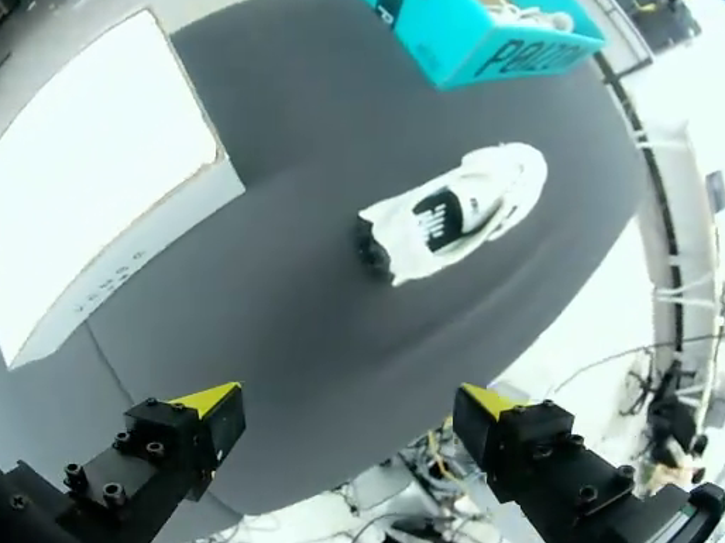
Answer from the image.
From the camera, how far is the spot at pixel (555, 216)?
~40.8 cm.

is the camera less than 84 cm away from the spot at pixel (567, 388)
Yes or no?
No.

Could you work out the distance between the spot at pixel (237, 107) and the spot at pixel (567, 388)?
~209.8 cm.

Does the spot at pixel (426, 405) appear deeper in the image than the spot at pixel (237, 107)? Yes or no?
Yes.

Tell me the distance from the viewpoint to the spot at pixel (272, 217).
~31.3 cm.

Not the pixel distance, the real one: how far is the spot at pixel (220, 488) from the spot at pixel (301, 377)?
~21.7 cm.

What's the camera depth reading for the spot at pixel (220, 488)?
~29.3 cm.

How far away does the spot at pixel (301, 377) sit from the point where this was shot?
~32.0 cm.

